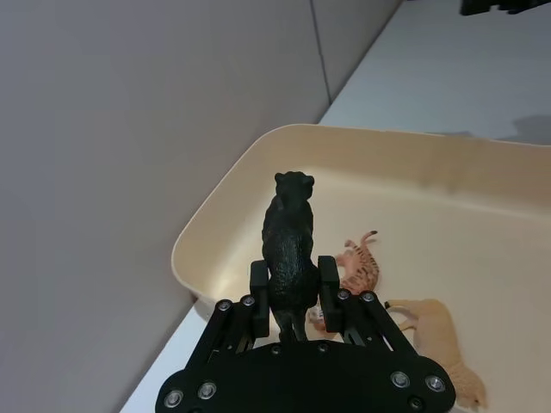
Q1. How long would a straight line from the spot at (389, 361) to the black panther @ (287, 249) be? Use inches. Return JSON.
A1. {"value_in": 2.7}

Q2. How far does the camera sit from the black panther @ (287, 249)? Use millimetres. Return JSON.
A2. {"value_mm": 164}

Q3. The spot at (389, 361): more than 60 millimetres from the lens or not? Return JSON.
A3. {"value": true}

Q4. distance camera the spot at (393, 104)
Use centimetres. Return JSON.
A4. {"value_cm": 56.6}

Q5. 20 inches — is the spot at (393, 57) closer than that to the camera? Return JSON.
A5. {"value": false}

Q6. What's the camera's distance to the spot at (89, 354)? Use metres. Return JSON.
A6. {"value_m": 0.279}

